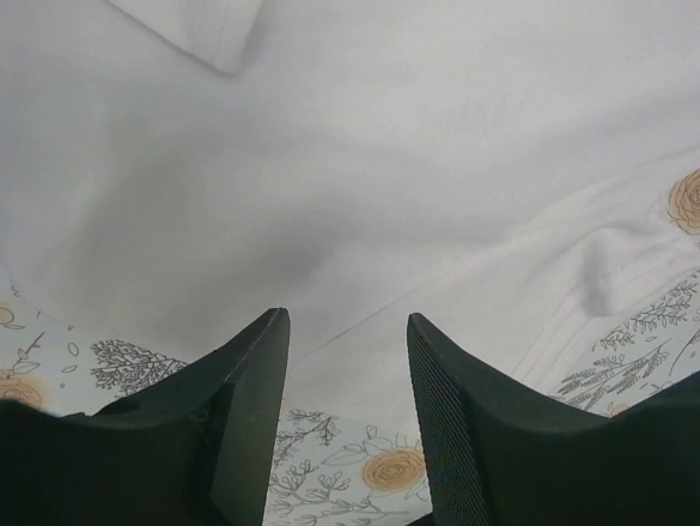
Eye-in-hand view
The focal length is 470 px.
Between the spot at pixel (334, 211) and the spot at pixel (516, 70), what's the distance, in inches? The 3D distance between the spot at pixel (334, 211) and the spot at pixel (516, 70) comes to 3.3 inches.
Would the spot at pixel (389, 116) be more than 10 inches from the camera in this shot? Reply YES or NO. NO
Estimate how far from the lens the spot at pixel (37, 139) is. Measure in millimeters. Relative to the camera, the spot at pixel (37, 139) sits at a depth of 157 millimeters.
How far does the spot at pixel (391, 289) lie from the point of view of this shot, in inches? The z-distance from the camera to the spot at pixel (391, 289) is 8.2 inches.
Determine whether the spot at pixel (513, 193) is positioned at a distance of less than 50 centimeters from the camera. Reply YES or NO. YES
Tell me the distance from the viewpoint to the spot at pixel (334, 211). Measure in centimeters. Relative to the camera, the spot at pixel (334, 211) sits at a depth of 18.4 centimeters.
